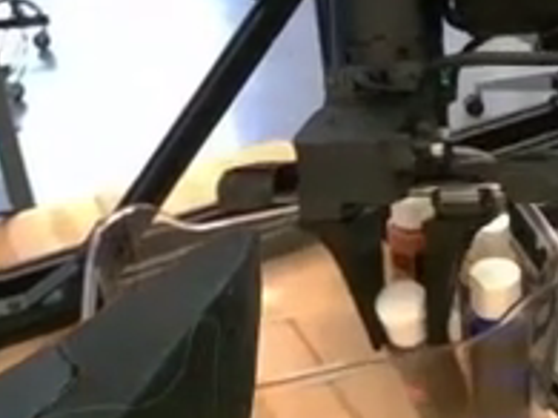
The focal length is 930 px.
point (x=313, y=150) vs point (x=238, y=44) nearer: Point (x=313, y=150).
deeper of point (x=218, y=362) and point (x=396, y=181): Point (x=396, y=181).
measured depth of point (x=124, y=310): 8.4 cm.
